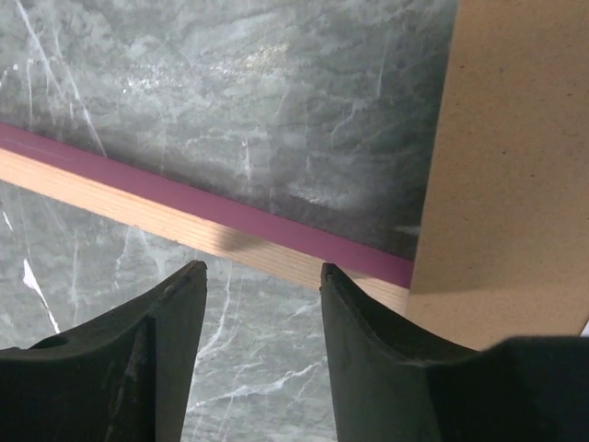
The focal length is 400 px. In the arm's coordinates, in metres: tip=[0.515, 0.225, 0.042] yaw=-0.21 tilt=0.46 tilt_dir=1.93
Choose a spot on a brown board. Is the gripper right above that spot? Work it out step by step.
Brown board: at (544, 189)
Going straight down, the gripper lands at: (268, 256)
Offset right in the image ≈ 0.082 m
Offset up in the image ≈ 0.043 m
Image right, in the arm's axes = (cos(yaw), sin(yaw)) = (cos(-0.21), sin(-0.21)) = (0.978, -0.208)
Image up, in the arm's axes = (-sin(yaw), cos(yaw)) = (0.208, 0.978)
Move = offset right × image right + offset up × image up = 0.082 × (0.978, -0.208) + 0.043 × (0.208, 0.978) = (0.089, 0.025) m
Goal = tip + move = (0.515, 0.225) + (0.089, 0.025) = (0.604, 0.250) m
Distance to move = √(0.089² + 0.025²) = 0.092 m
Lined up (within 0.02 m)? 0.092 ≥ 0.02, so no
